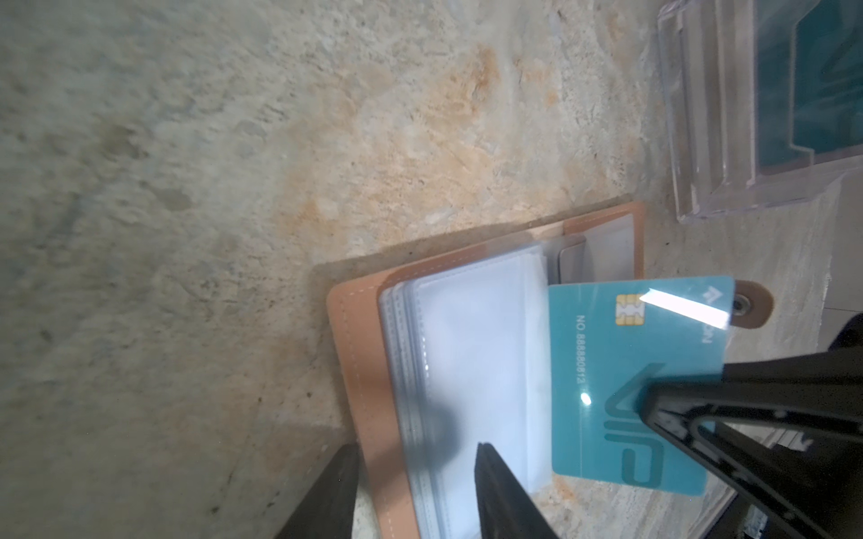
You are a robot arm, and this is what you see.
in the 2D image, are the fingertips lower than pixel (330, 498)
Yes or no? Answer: no
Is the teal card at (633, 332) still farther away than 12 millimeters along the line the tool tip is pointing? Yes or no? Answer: yes
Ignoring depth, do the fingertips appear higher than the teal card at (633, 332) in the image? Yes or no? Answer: no
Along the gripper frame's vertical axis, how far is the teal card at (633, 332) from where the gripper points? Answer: 24 millimeters up
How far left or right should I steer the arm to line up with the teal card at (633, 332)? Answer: 79 millimeters right
